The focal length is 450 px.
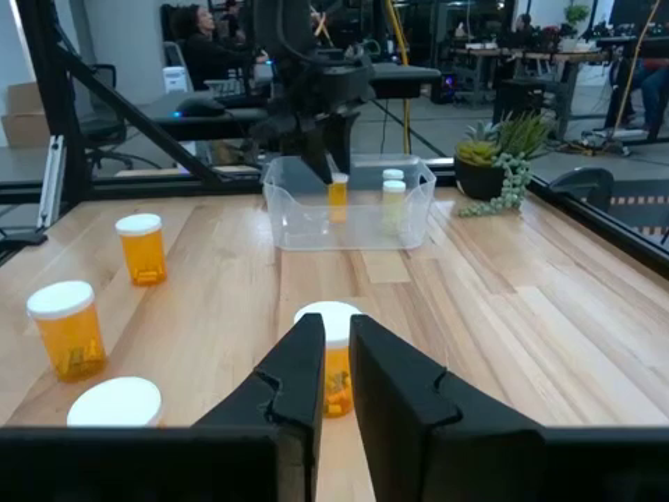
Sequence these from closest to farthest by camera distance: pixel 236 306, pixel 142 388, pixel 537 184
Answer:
pixel 142 388, pixel 236 306, pixel 537 184

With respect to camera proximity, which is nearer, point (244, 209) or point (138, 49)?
point (244, 209)

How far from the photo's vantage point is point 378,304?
0.429 metres

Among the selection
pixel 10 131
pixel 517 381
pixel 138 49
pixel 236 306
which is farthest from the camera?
pixel 138 49

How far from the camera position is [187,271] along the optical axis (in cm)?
49.0

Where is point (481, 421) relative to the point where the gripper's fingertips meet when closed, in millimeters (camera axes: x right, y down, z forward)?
(18, 3, -48)

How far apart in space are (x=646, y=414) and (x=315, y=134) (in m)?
0.403

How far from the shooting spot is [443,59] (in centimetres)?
434.0

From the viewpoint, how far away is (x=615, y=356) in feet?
1.194

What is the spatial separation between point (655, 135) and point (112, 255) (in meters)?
4.516

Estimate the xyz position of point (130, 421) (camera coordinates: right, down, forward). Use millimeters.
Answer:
(-97, 81, 207)

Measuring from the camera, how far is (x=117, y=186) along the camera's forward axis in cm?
71.4

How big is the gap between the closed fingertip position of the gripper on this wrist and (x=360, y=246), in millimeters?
429

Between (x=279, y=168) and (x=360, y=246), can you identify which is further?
(x=279, y=168)

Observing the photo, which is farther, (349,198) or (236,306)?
(349,198)

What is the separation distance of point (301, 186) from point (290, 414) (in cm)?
58.4

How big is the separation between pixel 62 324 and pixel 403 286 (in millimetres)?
304

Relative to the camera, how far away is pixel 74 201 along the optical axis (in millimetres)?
691

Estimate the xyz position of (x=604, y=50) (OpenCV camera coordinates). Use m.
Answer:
(2.073, -1.545, 3.678)

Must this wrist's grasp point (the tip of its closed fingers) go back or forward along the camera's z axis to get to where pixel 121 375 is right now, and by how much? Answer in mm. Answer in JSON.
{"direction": "forward", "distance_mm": 223}

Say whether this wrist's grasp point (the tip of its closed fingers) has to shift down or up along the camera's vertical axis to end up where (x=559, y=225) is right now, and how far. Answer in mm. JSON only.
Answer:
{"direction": "up", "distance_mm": 53}

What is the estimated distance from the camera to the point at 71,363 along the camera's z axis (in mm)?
325

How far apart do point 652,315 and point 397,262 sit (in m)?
0.232

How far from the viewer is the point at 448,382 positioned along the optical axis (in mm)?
73

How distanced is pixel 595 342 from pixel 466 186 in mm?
361

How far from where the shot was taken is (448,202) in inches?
27.02

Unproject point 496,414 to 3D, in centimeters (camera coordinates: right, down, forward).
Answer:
(2.2, 2.2, 6.3)
